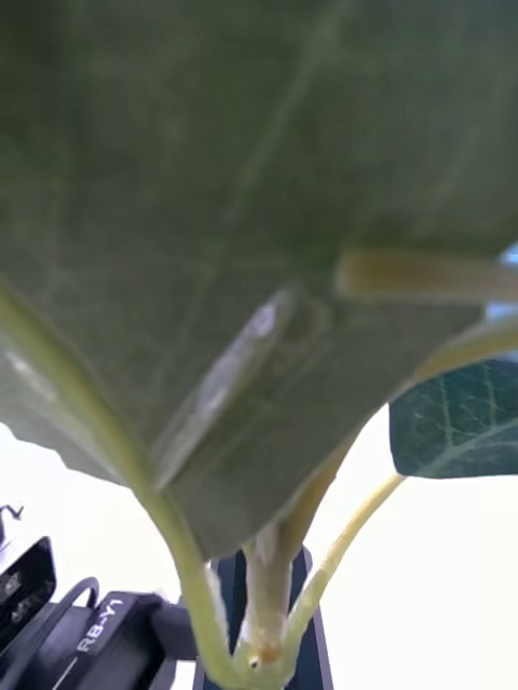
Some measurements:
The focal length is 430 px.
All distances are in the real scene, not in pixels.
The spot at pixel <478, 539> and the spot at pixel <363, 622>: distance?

126 mm.

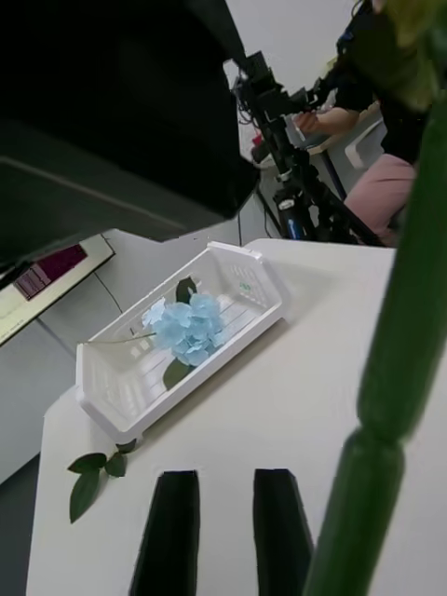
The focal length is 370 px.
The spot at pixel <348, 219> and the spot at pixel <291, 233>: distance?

153 mm.

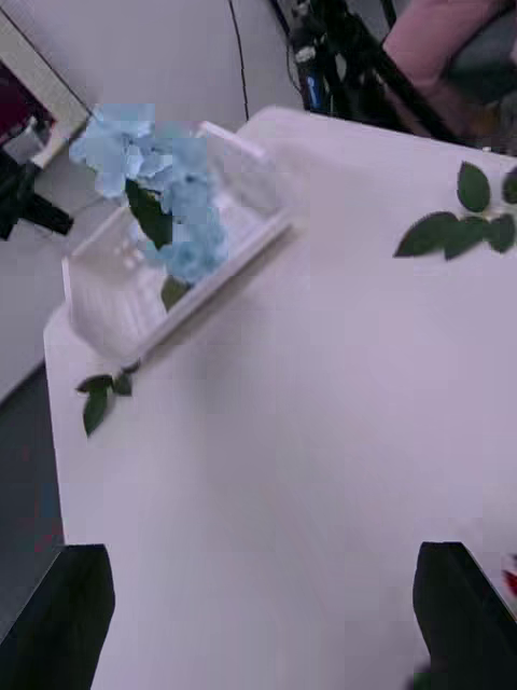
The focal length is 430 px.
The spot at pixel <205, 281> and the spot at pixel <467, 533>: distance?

442 mm.

